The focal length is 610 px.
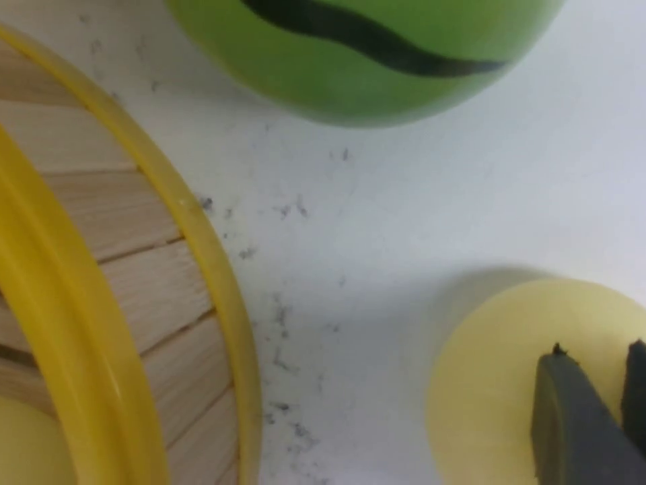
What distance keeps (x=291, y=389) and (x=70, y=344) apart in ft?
0.236

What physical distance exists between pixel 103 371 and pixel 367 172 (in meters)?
0.077

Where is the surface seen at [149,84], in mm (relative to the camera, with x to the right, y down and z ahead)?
(-43, -39, 156)

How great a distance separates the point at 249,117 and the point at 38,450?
90 millimetres

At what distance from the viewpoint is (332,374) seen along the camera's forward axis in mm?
155

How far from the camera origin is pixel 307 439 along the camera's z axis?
0.158 meters

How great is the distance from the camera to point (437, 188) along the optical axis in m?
0.144

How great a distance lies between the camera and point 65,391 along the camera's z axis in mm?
95

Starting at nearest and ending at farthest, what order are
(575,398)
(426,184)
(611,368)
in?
(575,398) → (611,368) → (426,184)

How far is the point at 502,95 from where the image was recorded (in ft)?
0.454

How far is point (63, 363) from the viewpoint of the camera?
9.5 centimetres

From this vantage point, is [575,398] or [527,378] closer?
[575,398]

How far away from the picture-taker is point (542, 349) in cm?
12.8

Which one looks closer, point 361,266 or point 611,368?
point 611,368

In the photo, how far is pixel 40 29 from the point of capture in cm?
16.0

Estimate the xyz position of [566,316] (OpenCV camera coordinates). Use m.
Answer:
(0.053, 0.016, 0.130)

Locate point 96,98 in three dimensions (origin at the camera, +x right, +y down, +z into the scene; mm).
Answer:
(-53, -34, 148)

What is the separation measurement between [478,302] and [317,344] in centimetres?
4.2

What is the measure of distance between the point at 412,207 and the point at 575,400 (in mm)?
66

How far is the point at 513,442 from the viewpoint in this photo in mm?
124

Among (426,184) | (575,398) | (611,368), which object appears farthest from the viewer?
(426,184)

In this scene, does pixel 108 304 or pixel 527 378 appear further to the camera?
pixel 527 378
